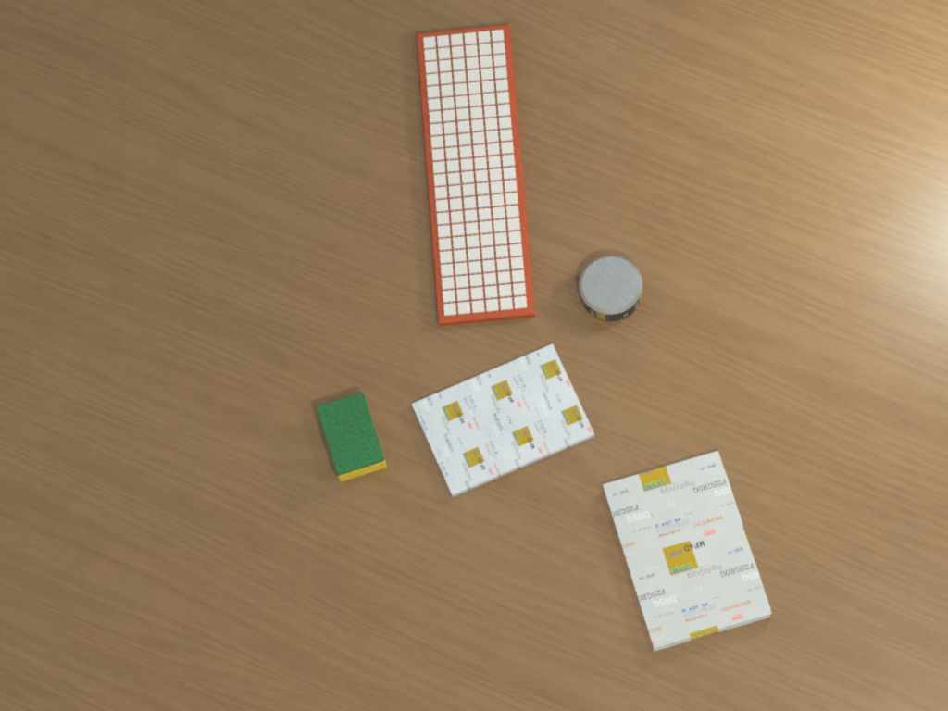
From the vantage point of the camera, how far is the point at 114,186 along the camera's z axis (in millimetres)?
4428

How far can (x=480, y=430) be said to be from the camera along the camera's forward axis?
4.25 meters

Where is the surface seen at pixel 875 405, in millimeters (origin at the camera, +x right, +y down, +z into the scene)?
(529, 65, 4232)

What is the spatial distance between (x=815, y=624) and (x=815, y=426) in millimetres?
270

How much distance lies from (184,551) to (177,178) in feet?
1.77

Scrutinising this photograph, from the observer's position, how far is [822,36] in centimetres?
442.4

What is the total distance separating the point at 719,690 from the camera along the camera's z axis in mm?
4114

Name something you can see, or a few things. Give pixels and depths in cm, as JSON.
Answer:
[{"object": "can", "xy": [611, 288], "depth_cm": 428.1}]

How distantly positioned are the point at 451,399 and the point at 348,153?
1.295 ft

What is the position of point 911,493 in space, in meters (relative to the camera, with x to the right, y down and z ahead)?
(0.571, 0.181, 4.185)

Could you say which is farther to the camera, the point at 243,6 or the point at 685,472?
the point at 243,6

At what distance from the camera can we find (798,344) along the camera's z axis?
427.0 cm

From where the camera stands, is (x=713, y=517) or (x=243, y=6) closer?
(x=713, y=517)

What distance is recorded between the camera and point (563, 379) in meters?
4.27

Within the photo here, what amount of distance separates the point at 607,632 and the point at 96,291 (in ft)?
2.79

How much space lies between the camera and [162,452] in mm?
4286

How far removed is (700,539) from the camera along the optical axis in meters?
4.17
